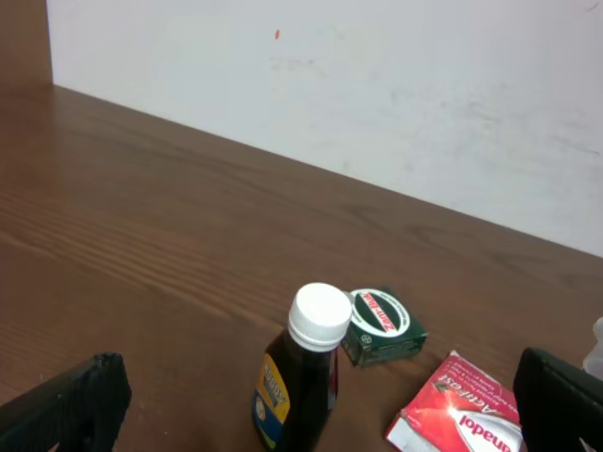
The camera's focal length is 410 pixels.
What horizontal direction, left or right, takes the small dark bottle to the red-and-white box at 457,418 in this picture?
Right
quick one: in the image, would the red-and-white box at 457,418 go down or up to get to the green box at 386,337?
Up
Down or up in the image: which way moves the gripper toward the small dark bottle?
Down
